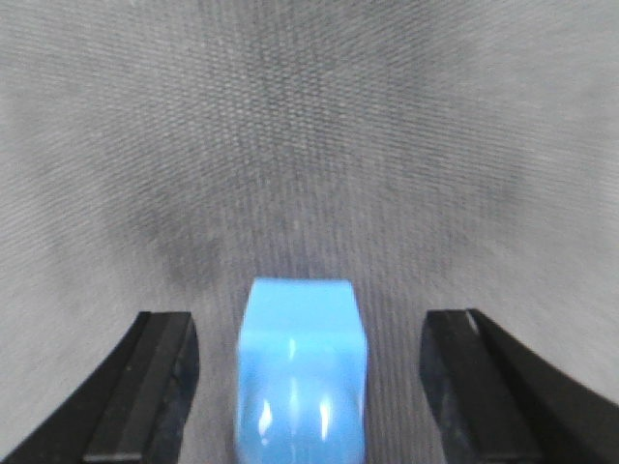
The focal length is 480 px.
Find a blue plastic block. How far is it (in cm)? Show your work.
Location: (302, 340)
Edges: (239, 370), (364, 374)
Size in the image = √((364 − 239)² + (374 − 370)²) = 125 px
Actual size ≈ 3.0 cm
Depth = focal length × actual size ÷ size in the image = 480 × 3.0 ÷ 125 = 11.5 cm
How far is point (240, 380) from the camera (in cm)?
11.2
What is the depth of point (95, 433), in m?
0.075
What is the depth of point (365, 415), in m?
0.166
